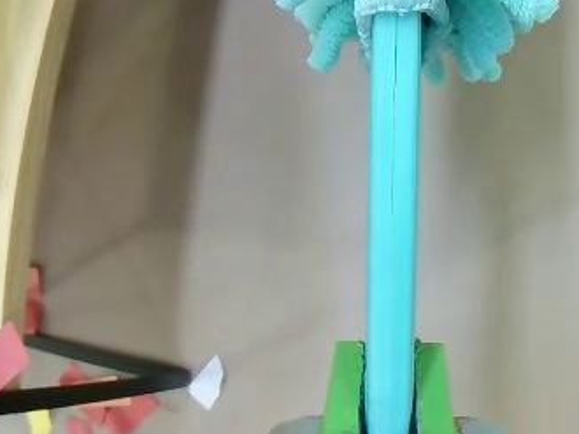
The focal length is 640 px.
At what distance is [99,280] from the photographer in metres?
0.44

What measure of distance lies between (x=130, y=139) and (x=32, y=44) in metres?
0.17

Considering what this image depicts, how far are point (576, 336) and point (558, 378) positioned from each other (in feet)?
0.08

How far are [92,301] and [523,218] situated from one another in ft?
0.97

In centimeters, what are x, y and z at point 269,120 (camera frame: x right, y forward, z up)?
(-1.3, 40.1, 6.1)

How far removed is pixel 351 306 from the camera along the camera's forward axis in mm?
364

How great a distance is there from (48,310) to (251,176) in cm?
19.4

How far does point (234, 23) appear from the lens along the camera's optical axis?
423mm

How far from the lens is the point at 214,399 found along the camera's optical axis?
39.1 cm

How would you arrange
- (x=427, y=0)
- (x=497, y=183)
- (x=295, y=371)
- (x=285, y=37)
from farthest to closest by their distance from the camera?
(x=285, y=37) → (x=295, y=371) → (x=497, y=183) → (x=427, y=0)

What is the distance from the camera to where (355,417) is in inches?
4.66

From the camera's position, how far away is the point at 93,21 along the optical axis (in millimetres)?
478

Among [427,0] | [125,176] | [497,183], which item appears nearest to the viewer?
[427,0]

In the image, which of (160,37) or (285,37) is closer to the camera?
(285,37)

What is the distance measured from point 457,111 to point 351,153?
0.220 feet

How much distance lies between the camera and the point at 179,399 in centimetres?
40.2

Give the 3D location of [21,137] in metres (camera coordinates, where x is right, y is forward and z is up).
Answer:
(-0.119, 0.265, 0.034)

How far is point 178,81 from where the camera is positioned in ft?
1.43

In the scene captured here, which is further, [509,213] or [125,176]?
[125,176]

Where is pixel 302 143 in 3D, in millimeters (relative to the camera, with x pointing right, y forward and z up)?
(8, 390, 45)

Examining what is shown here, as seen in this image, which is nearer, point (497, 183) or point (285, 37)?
point (497, 183)

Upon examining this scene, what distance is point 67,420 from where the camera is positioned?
43.7 cm
